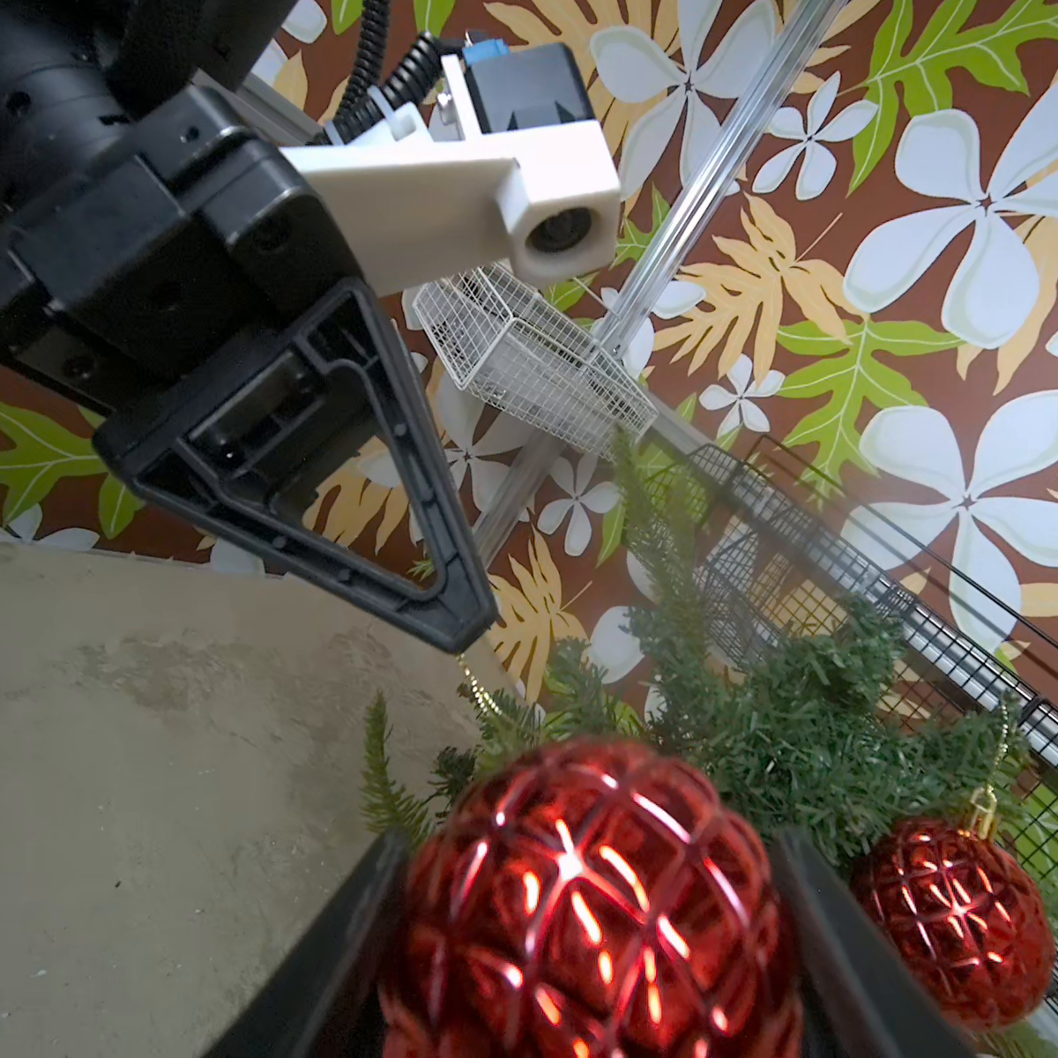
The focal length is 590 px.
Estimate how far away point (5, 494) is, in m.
0.537
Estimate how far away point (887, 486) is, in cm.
58.3
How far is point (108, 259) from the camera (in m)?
0.106
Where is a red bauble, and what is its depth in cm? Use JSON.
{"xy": [596, 923], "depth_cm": 6.4}
